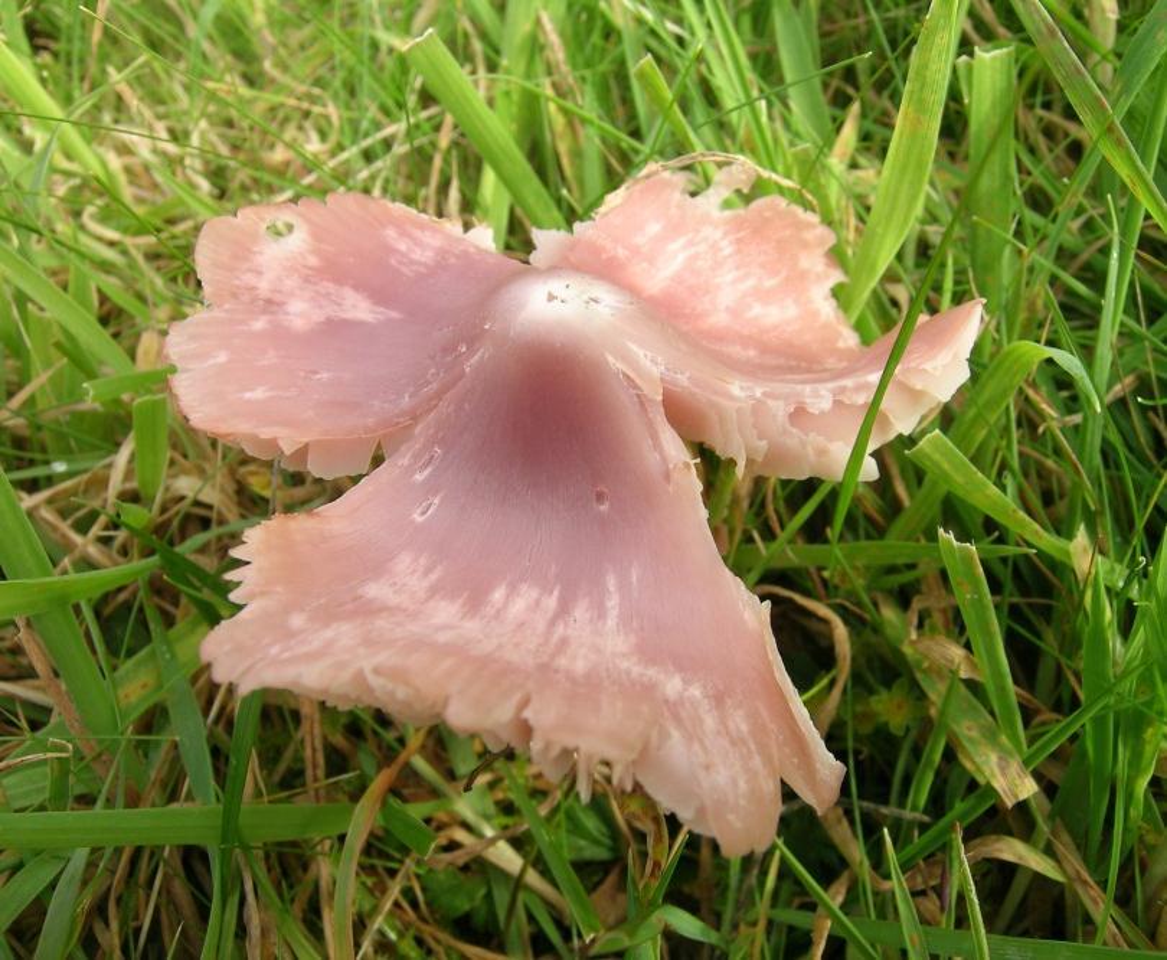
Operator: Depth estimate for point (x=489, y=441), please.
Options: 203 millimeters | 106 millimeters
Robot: 106 millimeters
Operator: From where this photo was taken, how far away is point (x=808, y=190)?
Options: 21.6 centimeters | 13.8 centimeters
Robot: 13.8 centimeters
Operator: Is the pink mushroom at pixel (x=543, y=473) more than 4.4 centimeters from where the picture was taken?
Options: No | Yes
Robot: Yes
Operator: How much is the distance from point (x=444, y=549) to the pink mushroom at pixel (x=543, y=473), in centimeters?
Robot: 1.0 centimeters
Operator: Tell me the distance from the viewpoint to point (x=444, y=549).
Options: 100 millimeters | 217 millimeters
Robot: 100 millimeters
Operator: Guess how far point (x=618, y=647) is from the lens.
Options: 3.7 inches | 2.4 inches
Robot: 3.7 inches
